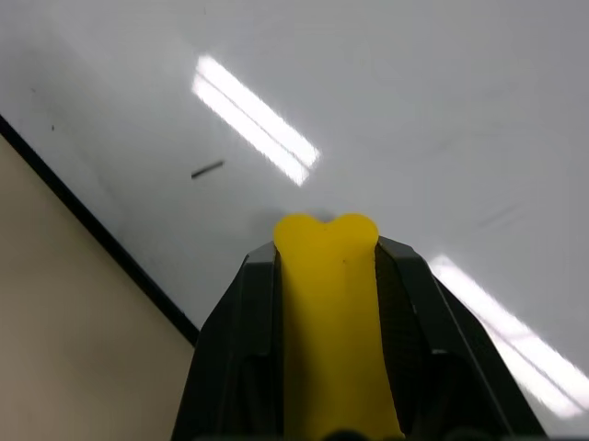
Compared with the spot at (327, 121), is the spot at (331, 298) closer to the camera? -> Yes.
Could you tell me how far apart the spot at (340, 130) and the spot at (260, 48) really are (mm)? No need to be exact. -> Approximately 40 millimetres.
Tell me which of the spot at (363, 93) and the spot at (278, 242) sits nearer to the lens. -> The spot at (278, 242).
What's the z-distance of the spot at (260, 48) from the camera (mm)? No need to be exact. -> Approximately 122 millimetres.
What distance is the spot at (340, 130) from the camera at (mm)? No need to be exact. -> Approximately 117 millimetres.
